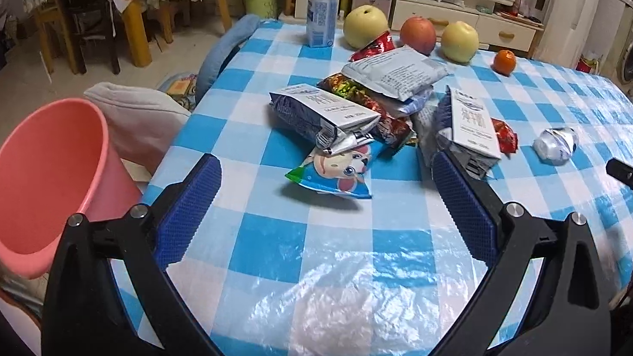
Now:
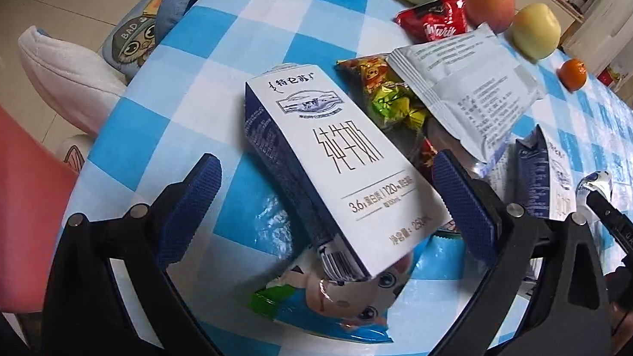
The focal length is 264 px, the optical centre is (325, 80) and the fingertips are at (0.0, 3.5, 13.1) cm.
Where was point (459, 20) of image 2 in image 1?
[389, 48]
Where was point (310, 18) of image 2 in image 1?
[298, 67]
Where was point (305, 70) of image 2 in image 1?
[299, 85]
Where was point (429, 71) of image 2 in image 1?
[363, 70]
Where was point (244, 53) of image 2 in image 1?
[264, 87]
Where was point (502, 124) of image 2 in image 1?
[410, 83]
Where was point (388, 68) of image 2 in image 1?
[342, 76]
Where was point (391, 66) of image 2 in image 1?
[343, 74]
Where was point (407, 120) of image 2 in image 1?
[355, 94]
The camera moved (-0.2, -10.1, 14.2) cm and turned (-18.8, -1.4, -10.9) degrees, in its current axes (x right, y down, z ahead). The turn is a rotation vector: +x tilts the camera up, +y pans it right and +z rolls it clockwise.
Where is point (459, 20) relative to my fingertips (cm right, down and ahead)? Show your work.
In image 1: (389, 48)
Lens distortion: too large to triangulate
Depth by eye ≈ 24.0 cm
Right of the camera ≈ 13.7 cm
Down from the camera ≈ -6.1 cm
Offset = (right, down, depth) - fingertips = (13.7, -6.1, 24.0) - (0.0, 3.5, 13.1) = (13.7, -9.6, 10.9) cm
Between the fingers? no
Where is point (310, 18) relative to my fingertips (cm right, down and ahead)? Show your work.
In image 1: (298, 67)
Lens distortion: small
Corrected for the turn = (298, 67) rotated by (18.8, 1.4, 10.9) degrees = (315, -29)
Parallax in y = -29 - 18 = -47 px
Pixels from centre = -29 - 80 = -109 px
Depth = (focal length · move down - pixels from centre · move ahead) / parallax = (264 · (-10.1) - (-109) · 14.2) / (-47) = (-2666.4 - (-1547.8)) / (-47) = -1118.6 / (-47) = 23.8 cm
Right of the camera ≈ -1.4 cm
Down from the camera ≈ -5.8 cm
Offset = (right, down, depth) - fingertips = (-1.4, -5.8, 23.8) - (0.0, 3.5, 13.1) = (-1.4, -9.3, 10.7) cm
Between the fingers? no
